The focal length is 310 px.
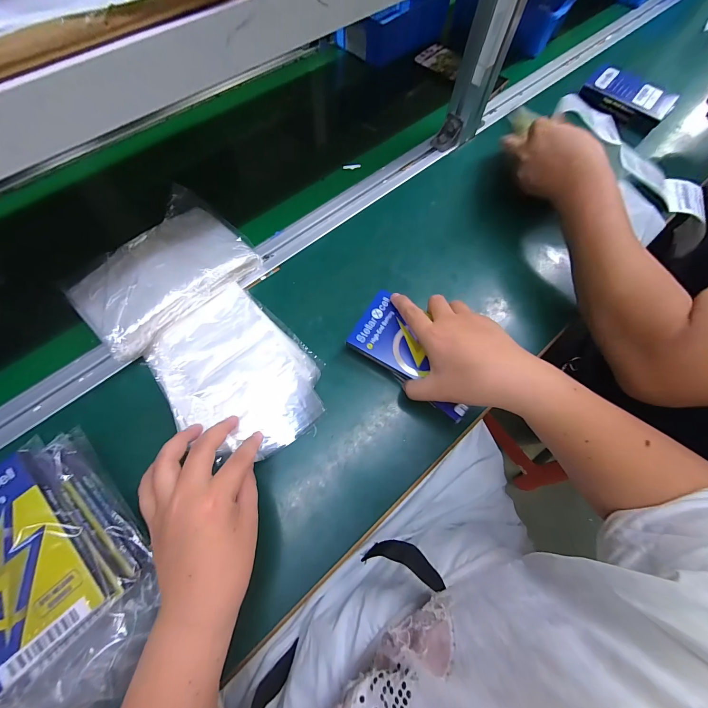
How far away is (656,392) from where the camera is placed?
0.934ft

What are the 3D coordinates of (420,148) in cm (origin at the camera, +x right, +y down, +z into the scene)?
(10.4, -32.3, 48.4)

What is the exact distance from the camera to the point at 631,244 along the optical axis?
297 mm

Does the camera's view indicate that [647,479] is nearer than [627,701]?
No

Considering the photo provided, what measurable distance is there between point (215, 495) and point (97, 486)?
145 millimetres

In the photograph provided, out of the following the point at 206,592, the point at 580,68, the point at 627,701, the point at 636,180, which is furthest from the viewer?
the point at 580,68

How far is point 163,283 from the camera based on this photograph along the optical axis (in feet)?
1.076

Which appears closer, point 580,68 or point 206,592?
point 206,592

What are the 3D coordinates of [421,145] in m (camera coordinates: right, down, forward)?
(0.107, -0.329, 0.486)

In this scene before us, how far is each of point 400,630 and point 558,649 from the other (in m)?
0.112

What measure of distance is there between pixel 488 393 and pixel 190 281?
319mm

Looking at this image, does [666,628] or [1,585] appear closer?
[666,628]

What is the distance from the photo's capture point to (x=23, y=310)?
1.341 feet

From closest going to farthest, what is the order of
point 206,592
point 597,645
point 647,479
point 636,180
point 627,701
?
1. point 627,701
2. point 597,645
3. point 206,592
4. point 647,479
5. point 636,180

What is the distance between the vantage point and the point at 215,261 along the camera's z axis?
13.83 inches

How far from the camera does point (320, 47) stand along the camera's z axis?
58.5 centimetres

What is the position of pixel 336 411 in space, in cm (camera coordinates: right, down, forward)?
(-2.0, 6.4, 34.1)

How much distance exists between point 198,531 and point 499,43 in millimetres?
601

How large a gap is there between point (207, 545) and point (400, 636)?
0.519 feet

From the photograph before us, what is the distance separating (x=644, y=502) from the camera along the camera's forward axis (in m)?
0.236

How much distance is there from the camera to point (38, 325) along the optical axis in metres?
0.429

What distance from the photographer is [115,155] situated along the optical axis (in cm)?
43.6

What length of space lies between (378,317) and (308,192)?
0.792 ft
